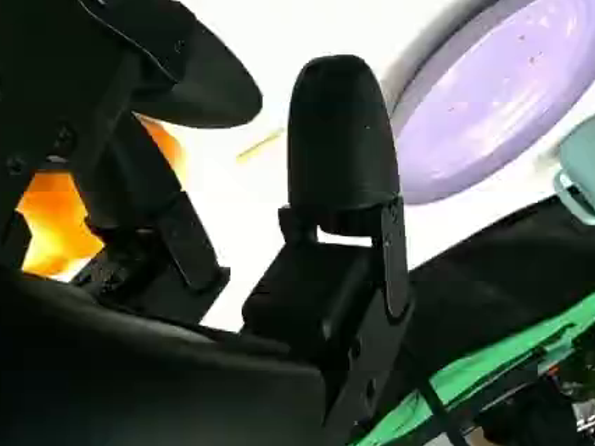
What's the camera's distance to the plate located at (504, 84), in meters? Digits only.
0.385

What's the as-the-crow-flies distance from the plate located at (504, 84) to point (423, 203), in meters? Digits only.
0.104

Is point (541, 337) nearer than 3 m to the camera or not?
Yes

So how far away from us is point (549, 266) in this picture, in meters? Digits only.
1.028

